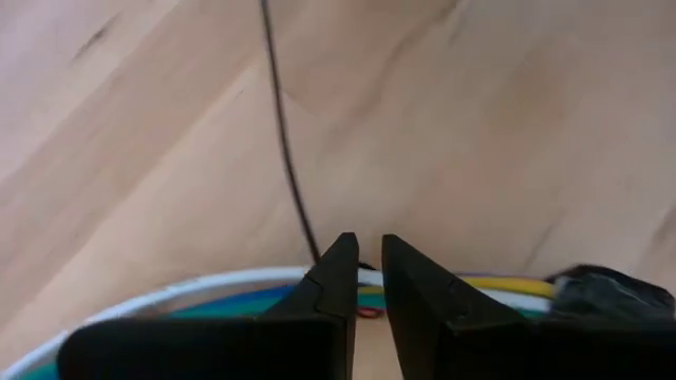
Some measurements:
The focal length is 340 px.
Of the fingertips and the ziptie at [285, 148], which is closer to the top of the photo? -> the ziptie at [285, 148]
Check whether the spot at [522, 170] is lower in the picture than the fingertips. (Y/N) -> N
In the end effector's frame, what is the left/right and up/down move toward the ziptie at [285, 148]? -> 0.033 metres to the left; 0.025 metres up
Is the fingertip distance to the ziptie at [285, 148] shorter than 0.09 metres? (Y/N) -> Y
